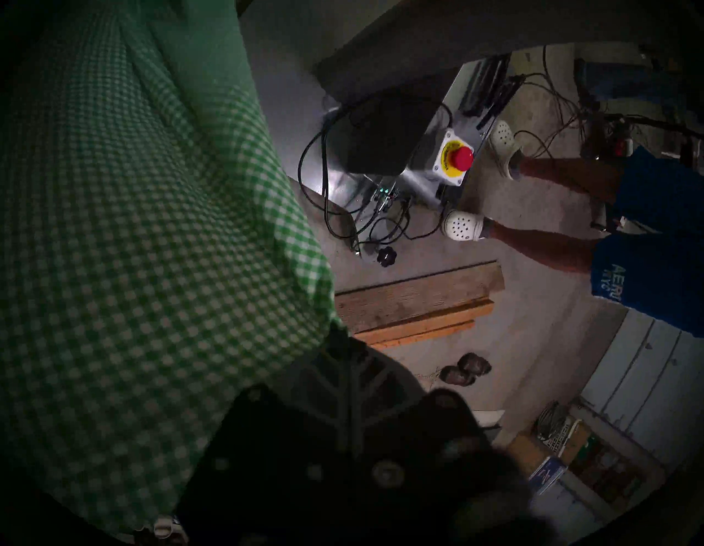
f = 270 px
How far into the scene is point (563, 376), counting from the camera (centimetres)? About 234.9 cm
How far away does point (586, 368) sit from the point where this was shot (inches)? About 104.1 in
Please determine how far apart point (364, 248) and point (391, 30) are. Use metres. About 0.543 m
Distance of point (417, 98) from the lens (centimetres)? About 51.2 cm
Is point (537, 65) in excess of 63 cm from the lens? Yes
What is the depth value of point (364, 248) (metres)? About 0.803 m
